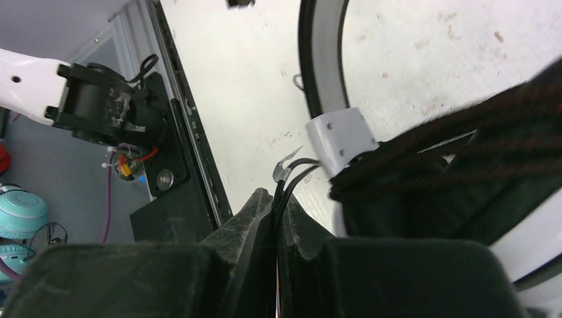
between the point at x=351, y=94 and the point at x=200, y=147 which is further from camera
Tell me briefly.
The point at x=200, y=147 sits farther back.
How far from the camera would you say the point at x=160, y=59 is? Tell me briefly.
About 47.6 cm.
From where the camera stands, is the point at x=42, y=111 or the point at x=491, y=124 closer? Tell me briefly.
Pretty sure it's the point at x=491, y=124.
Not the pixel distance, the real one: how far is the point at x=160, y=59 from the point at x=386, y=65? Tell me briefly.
35.7 cm
